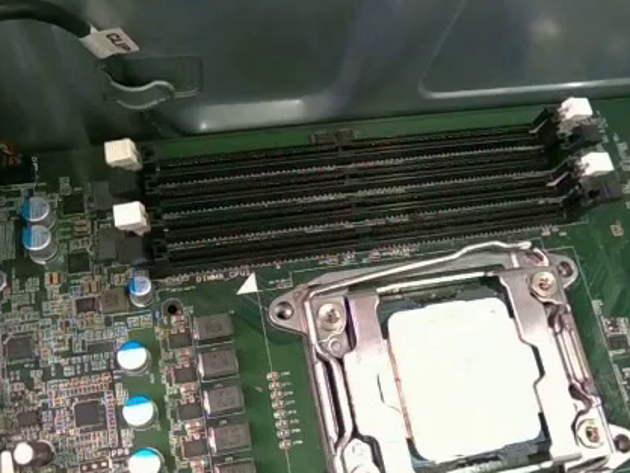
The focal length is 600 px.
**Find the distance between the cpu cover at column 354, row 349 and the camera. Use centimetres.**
17.1

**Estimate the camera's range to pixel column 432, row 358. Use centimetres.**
17.2

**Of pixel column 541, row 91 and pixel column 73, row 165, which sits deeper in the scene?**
pixel column 541, row 91

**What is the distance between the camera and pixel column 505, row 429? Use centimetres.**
16.9

